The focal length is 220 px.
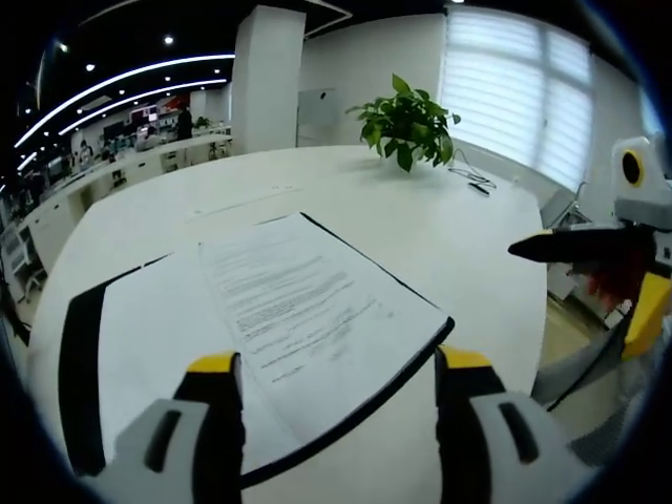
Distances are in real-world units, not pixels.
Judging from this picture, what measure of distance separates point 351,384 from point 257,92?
9.392 feet

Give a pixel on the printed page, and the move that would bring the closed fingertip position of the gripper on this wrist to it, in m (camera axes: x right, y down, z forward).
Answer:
(306,305), offset (-0.036, -0.005, 0.100)

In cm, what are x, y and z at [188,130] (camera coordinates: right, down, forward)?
(-284.0, -228.5, 299.7)

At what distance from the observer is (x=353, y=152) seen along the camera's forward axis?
1.04 meters

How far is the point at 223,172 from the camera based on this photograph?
0.64 m

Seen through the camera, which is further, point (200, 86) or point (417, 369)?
point (200, 86)

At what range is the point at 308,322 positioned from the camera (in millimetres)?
197

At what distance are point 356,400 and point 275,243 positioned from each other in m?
0.23

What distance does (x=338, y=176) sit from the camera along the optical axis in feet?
2.08

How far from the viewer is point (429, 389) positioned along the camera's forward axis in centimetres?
15.3

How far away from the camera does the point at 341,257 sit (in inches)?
11.22

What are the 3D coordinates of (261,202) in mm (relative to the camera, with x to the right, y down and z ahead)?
(-162, -104, 440)

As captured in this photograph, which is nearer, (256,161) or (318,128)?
(256,161)

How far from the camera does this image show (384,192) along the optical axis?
54.6 cm

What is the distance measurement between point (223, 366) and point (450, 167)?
1.35m

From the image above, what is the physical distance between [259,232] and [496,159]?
224.8 centimetres

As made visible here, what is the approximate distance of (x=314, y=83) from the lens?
111.20 inches

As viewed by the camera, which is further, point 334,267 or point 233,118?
point 233,118
